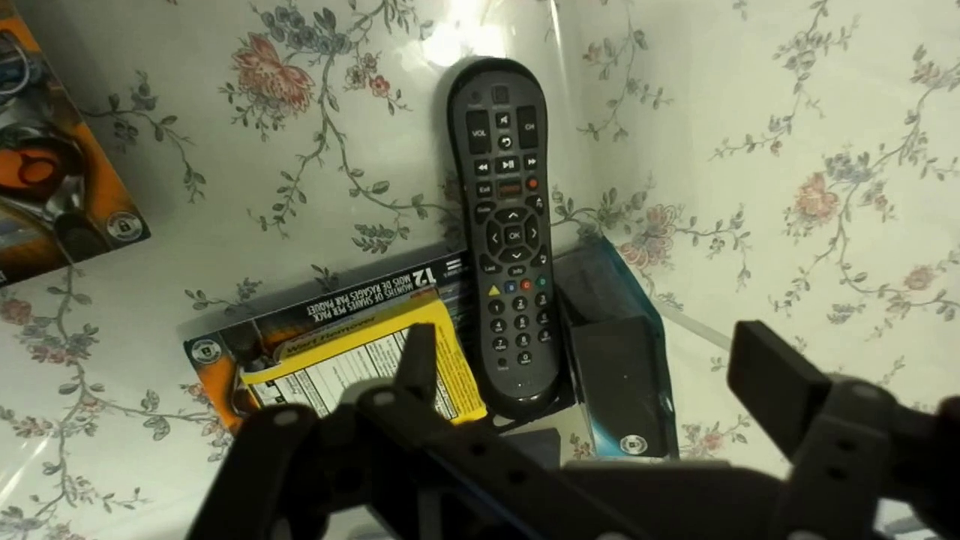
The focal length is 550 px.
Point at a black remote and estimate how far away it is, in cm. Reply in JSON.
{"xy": [495, 102], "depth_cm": 27.1}
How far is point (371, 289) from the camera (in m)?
0.296
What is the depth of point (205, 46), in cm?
25.6
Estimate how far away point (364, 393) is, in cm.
11.6
